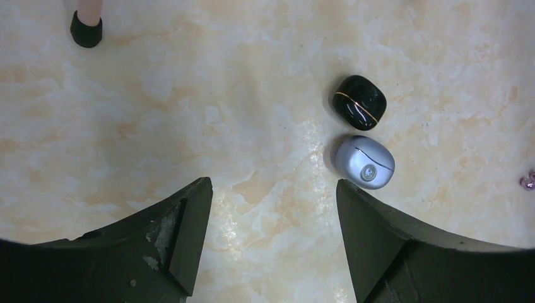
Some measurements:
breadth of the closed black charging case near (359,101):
5.2cm
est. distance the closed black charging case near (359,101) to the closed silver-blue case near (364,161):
5.7cm
